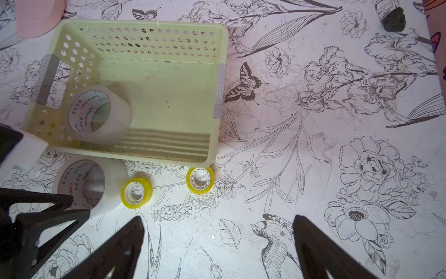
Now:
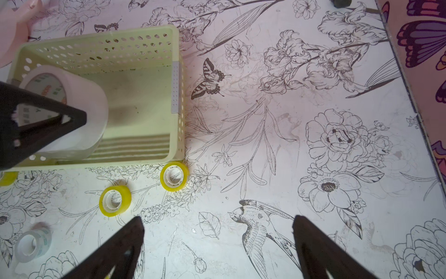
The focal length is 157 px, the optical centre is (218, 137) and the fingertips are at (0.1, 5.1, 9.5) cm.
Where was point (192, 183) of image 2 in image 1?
[216, 188]
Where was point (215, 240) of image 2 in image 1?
[233, 250]
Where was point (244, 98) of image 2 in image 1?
[280, 110]
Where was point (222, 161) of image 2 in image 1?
[249, 171]
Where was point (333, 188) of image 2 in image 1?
[361, 218]
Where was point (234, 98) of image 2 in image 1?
[269, 108]
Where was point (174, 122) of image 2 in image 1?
[216, 127]
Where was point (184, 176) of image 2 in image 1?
[211, 181]
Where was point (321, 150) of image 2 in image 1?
[353, 176]
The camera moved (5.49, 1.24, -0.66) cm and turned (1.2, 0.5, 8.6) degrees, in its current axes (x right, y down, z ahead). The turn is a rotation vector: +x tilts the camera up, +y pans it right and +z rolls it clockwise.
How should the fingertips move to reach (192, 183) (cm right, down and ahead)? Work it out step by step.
In image 1: (216, 188)
Lens distortion: small
Corrected for the turn = (216, 188) rotated by (-1.2, -0.5, -8.6) degrees = (223, 191)
Disparity in x = 223 - 192 = 31 px
Pixels from centre = 223 - 218 = 5 px
Depth = (focal length * move right - pixels from centre * move ahead) / disparity = (157 * 5.49 - 5 * (-0.66)) / 31 = (861.93 - (-3.3)) / 31 = 865.23 / 31 = 27.9 cm
Right of the camera: about -4.7 cm
Down from the camera: about 7.7 cm
From the fingertips = (right, down, depth) - fingertips = (-4.7, 7.7, 27.9) - (0.1, 5.1, 9.5) = (-4.8, 2.6, 18.4) cm
If I closed now, would that point be between the fingertips? no
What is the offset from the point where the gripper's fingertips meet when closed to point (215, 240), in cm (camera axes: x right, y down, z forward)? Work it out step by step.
In image 1: (233, 250)
Lens distortion: small
Corrected for the turn = (233, 250) rotated by (-1.2, -0.5, -8.6) degrees = (249, 251)
Disparity in x = 249 - 215 = 34 px
Pixels from centre = 249 - 218 = 31 px
Depth = (focal length * move right - pixels from centre * move ahead) / disparity = (157 * 5.49 - 31 * (-0.66)) / 34 = (861.93 - (-20.46)) / 34 = 882.39 / 34 = 26.0 cm
Right of the camera: about -0.6 cm
Down from the camera: about 16.0 cm
From the fingertips = (right, down, depth) - fingertips = (-0.6, 16.0, 26.0) - (0.1, 5.1, 9.5) = (-0.7, 10.9, 16.5) cm
If I closed now, would that point be between the fingertips? no
